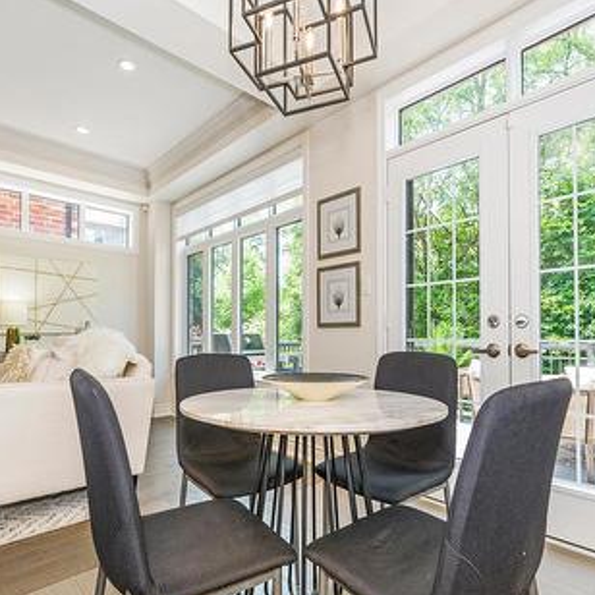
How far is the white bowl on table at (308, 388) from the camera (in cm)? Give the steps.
Endpoints: (261, 380), (366, 382)
Physical span ≈ 35.5 cm
Apparent span = √((366 − 261)² + (382 − 380)²) = 105 px
Focal length ≈ 430 px
Distance from the camera = focal length × physical span ÷ apparent span = 430 × 35.5 ÷ 105 = 145.4 cm
